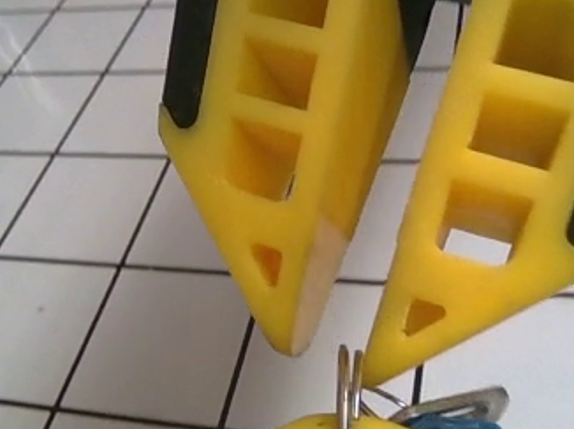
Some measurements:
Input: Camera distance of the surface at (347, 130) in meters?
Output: 0.100 metres
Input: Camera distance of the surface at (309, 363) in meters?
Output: 0.385 metres
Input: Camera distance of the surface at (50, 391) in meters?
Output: 0.409 metres
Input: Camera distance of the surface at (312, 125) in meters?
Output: 0.094 metres
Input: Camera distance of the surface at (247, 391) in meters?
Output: 0.381 metres
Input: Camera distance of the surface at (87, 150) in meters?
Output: 0.545 metres
